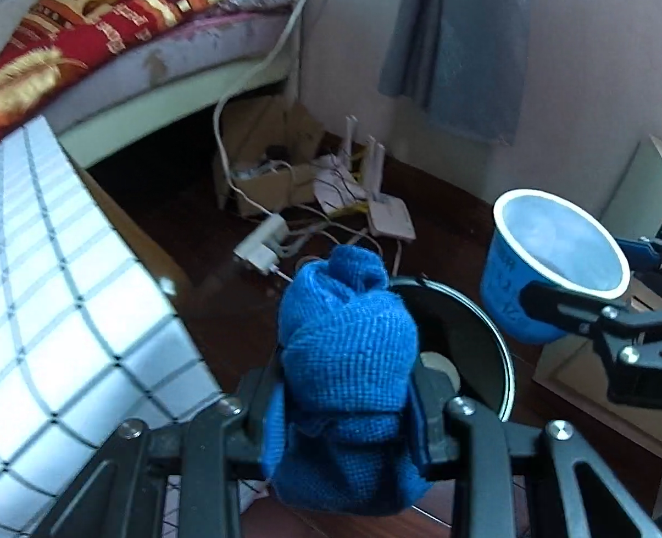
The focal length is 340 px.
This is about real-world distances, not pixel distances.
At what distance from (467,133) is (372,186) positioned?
0.34 m

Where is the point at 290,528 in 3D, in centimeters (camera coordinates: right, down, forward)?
(-6.6, 39.5, 39.4)

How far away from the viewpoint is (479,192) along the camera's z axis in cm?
80.7

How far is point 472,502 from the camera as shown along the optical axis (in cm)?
4.8

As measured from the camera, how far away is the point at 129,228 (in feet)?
0.58

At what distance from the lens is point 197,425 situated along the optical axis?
0.234ft

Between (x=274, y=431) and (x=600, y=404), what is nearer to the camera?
(x=274, y=431)

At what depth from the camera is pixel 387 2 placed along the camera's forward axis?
620 millimetres

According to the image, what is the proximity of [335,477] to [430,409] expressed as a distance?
3.8 centimetres

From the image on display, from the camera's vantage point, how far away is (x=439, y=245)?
31.38 inches

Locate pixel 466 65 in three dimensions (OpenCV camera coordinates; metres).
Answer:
(0.235, -0.355, 0.471)

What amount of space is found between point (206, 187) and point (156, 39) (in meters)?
0.48

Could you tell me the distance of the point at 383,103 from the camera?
0.82 meters

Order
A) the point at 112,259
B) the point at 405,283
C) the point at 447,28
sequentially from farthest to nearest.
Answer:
the point at 447,28 → the point at 405,283 → the point at 112,259

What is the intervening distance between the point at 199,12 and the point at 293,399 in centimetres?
80.7

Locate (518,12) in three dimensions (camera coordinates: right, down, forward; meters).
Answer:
(0.302, -0.417, 0.360)

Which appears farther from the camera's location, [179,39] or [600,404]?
[179,39]

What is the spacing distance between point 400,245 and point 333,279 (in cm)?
70.4

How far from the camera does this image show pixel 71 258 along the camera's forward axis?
0.15 metres

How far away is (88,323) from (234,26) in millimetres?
792

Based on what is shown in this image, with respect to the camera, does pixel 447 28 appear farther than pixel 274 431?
Yes

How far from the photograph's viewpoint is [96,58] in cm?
41.2

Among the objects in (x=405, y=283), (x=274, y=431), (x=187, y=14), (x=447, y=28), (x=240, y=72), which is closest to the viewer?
(x=274, y=431)
